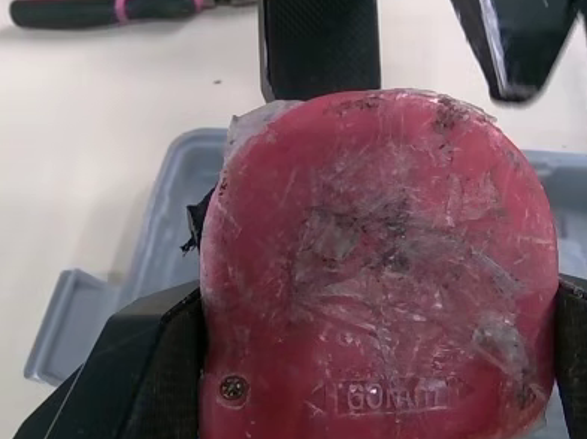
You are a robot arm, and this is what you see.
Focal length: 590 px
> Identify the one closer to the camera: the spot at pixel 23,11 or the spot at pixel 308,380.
The spot at pixel 308,380 is closer to the camera.
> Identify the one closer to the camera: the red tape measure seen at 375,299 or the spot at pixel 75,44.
The red tape measure seen at 375,299 is closer to the camera.
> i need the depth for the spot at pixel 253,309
That's 9.1cm.
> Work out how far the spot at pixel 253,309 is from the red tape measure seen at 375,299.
About 1.9cm.
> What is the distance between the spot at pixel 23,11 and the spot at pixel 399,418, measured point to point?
Estimated: 31.0cm.
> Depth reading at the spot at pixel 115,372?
I'd say 7.2cm.
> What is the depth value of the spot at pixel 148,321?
8.4cm or so.
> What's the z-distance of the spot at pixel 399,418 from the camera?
Its depth is about 9.0cm.
